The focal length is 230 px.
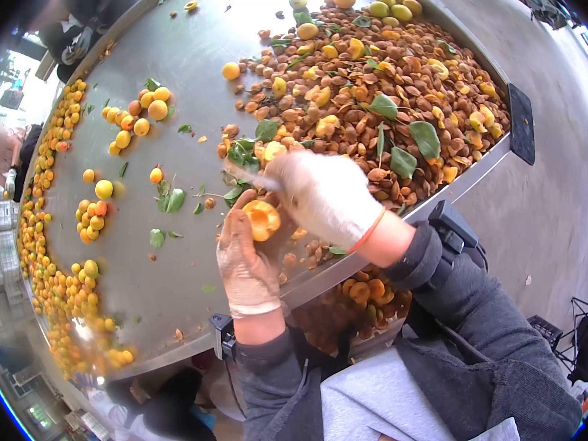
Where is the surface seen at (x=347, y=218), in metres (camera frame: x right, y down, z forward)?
(0.050, -0.002, 0.211)

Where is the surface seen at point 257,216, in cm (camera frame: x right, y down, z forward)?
(-4.2, -0.4, 25.5)

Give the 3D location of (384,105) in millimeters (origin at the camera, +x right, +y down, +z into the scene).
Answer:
(127, -164, 271)

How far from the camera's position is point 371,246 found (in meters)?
0.214

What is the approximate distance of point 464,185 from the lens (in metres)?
0.273

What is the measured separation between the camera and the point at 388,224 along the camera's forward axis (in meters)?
0.219

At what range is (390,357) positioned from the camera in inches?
10.14

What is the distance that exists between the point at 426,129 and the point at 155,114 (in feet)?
1.578

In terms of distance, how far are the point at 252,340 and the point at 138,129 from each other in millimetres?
449

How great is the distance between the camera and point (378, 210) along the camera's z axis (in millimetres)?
227

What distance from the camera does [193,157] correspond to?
37.5 centimetres

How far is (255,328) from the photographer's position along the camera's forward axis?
239mm

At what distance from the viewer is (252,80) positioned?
0.359m

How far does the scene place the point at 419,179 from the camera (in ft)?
0.987
